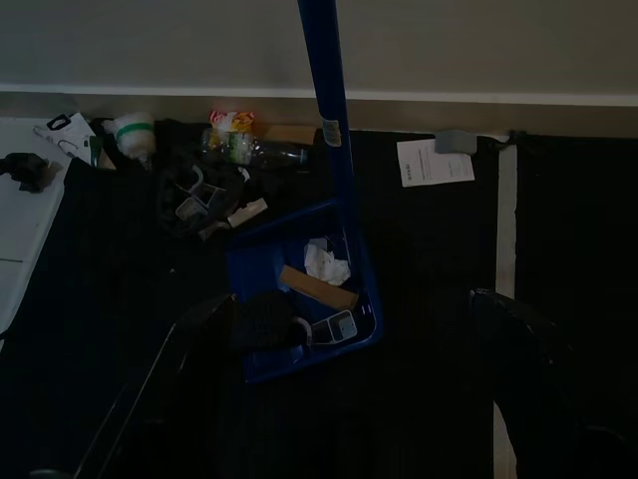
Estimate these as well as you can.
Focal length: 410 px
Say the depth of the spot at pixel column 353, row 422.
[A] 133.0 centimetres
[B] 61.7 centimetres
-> B
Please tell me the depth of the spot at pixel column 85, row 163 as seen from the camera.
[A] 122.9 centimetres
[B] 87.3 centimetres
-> B
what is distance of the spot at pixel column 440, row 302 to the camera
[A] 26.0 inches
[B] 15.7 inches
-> A
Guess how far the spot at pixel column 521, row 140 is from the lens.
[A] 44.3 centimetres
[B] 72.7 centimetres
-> B
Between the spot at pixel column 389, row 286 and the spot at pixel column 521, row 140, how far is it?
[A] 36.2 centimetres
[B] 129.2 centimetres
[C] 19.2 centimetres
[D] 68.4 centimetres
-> A
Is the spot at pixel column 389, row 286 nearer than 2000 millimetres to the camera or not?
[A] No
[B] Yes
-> B
